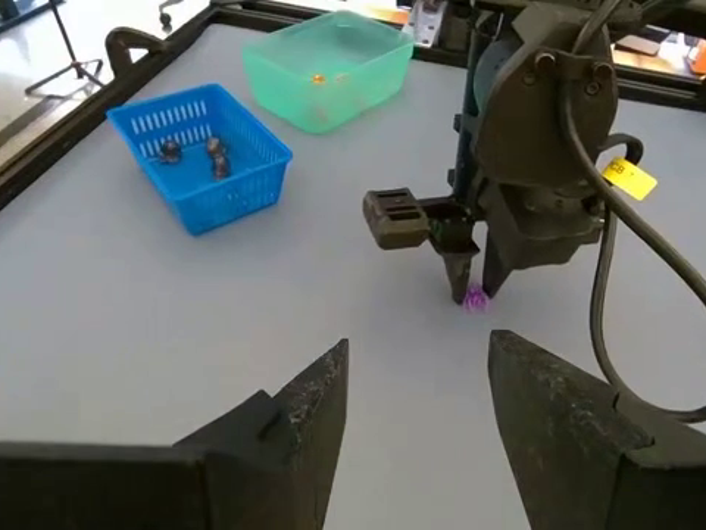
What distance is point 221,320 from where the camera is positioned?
0.365 metres

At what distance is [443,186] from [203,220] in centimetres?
24.0

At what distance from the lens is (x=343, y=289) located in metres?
0.393

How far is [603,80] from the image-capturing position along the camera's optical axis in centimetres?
20.5

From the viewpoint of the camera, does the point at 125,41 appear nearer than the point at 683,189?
No

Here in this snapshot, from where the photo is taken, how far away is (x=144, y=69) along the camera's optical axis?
589 mm

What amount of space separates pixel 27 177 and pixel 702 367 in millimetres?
608

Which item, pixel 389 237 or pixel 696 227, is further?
pixel 696 227

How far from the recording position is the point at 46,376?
12.84 inches

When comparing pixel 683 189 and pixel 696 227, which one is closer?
pixel 696 227

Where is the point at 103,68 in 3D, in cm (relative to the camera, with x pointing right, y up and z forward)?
(-118.1, 93.2, 227.7)

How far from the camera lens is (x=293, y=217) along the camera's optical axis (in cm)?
44.6

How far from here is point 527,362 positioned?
3.27 inches

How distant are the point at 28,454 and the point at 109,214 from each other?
0.446 meters

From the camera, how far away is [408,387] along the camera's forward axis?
336 millimetres

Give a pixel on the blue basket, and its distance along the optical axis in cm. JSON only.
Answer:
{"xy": [200, 155], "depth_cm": 49.6}

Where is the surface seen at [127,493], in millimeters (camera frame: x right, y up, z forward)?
(-17, -18, 36)

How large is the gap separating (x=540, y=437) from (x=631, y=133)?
63.4 cm
